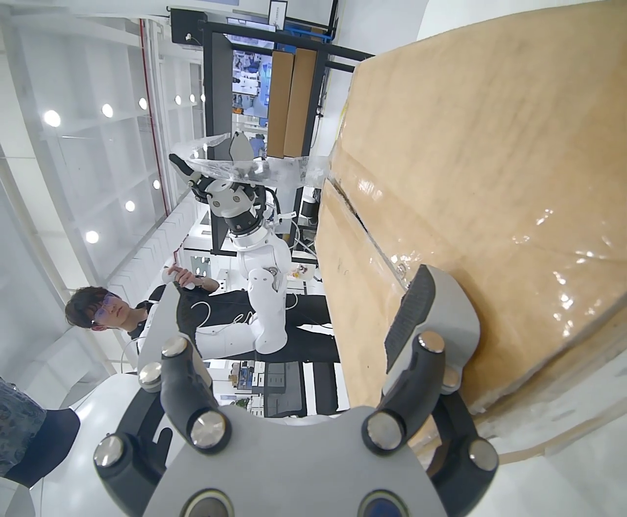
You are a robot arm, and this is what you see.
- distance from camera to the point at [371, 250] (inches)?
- 7 inches.
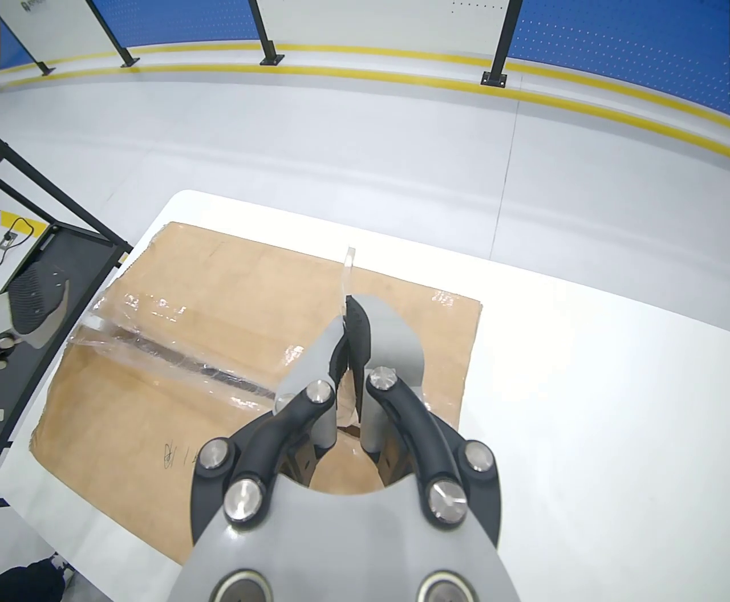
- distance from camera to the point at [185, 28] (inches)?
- 66 inches.
